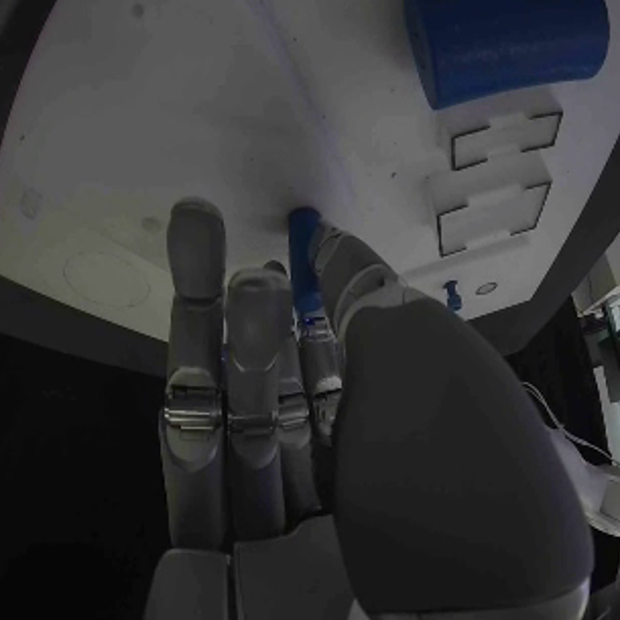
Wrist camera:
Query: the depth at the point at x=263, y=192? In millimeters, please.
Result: ~118 millimeters
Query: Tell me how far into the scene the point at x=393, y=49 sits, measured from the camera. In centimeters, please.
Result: ~8.0 centimeters
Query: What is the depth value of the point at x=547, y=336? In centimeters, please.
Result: ~105.3 centimeters
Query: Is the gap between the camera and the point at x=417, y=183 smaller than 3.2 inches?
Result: Nope
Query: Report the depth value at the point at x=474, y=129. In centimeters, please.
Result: ~9.3 centimeters
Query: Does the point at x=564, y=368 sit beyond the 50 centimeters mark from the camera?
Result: Yep
